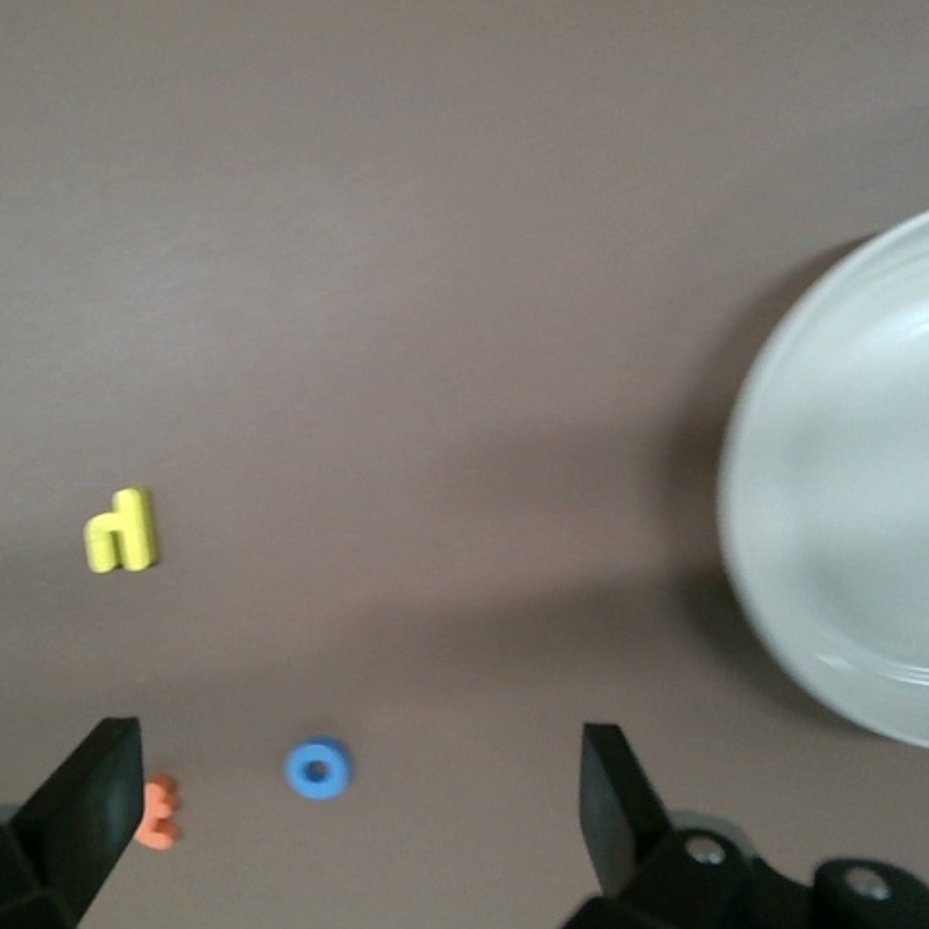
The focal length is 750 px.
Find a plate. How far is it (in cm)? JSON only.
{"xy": [873, 494], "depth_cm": 27.9}
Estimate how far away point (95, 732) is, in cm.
14.0
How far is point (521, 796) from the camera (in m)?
0.314
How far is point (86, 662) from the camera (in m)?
0.321
